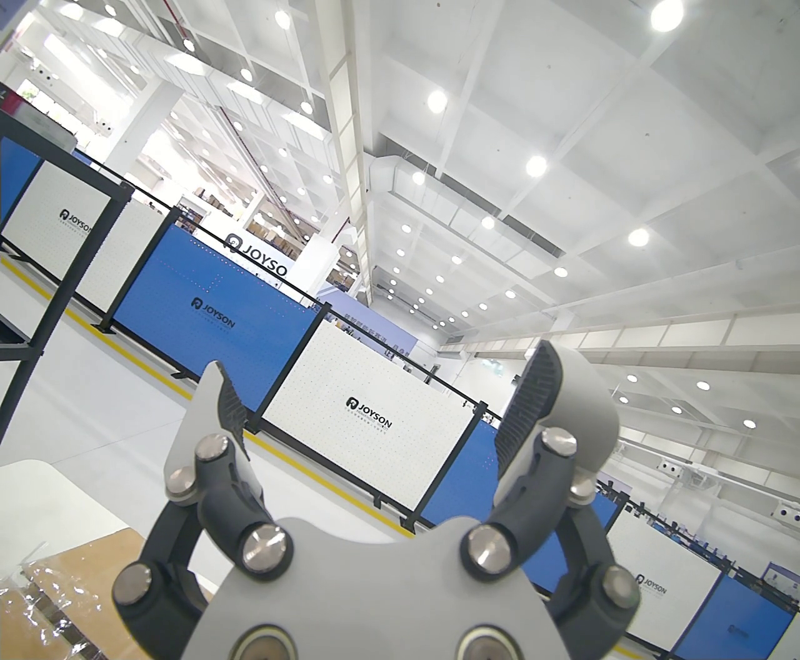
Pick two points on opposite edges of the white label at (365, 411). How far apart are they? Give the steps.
Actual span ≈ 135.3 cm
Endpoints: (293, 367), (444, 460)
Span in pixels = √((444 − 293)² + (460 − 367)²) = 177 px
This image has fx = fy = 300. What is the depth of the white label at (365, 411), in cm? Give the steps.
Depth = focal length × actual span ÷ span in pixels = 300 × 135.3 ÷ 177 = 229.3 cm
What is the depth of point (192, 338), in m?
2.257
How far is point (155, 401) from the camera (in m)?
1.945
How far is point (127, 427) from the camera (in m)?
1.591
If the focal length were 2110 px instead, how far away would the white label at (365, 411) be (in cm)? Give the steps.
Depth = focal length × actual span ÷ span in pixels = 2110 × 135.3 ÷ 177 = 1612.9 cm
